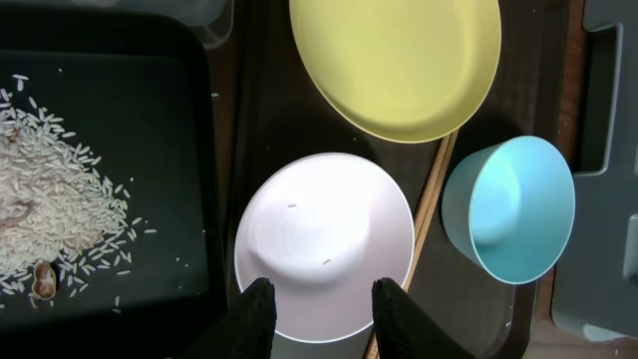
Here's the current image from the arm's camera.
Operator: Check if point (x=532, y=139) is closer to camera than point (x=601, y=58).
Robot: Yes.
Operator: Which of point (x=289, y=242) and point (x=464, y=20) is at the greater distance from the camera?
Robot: Point (x=464, y=20).
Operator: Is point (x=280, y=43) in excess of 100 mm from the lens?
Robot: Yes.
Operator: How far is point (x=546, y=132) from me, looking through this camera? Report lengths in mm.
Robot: 326 mm.
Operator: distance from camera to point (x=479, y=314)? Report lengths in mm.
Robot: 307 mm.
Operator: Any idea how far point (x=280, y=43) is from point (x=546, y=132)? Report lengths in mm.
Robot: 280 mm.
